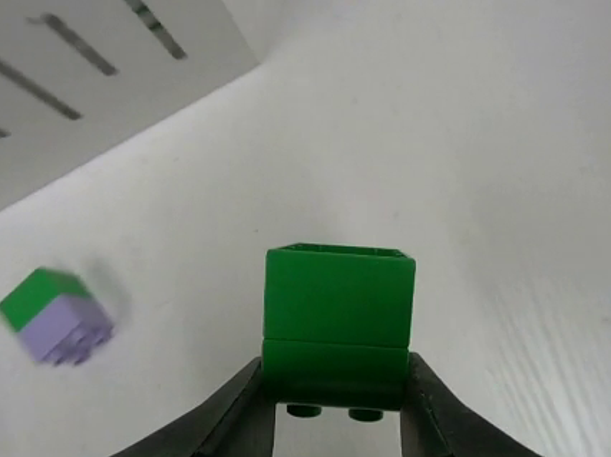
Question: From what you can see, is the small purple brick located at (73,324) too wide to fit between fingers opened to 6 centimetres? Answer yes or no.
Answer: No

Question: If we moved the small purple brick located at (73,324) instead of the camera, which way sideways would it need to go to be horizontally centred in the photo?
Answer: right

Question: To get the green brick located at (45,284) to the horizontal middle of the wrist-camera image, which way does it need to be moved sideways?
Answer: right

